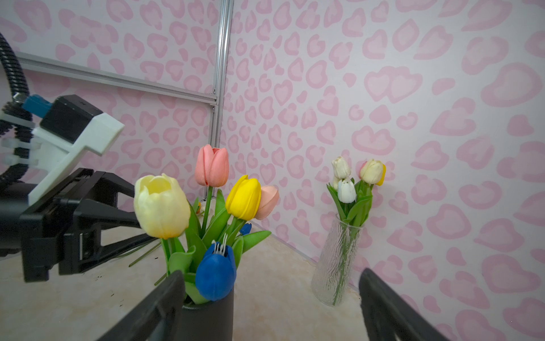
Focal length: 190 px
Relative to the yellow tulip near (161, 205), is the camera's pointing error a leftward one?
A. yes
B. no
B
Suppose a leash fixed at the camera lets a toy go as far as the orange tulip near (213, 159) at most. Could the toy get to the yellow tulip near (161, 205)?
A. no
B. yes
B
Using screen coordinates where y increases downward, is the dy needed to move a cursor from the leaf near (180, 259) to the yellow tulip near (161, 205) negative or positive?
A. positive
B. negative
B
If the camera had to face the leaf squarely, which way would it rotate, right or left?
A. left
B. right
A
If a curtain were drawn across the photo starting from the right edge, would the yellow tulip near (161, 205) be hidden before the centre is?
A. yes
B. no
B
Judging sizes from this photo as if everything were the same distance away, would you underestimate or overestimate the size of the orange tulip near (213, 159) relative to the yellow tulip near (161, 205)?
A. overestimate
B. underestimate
B
